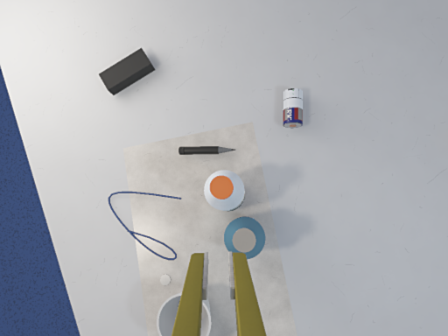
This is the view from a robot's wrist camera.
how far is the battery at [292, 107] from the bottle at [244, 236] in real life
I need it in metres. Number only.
0.243
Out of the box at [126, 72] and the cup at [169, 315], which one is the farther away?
box
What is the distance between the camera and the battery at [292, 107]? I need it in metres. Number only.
0.509
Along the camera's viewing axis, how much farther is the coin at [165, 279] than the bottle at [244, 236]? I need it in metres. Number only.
0.127
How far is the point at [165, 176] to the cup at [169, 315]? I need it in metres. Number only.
0.226
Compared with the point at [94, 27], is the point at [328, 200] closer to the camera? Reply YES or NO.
YES
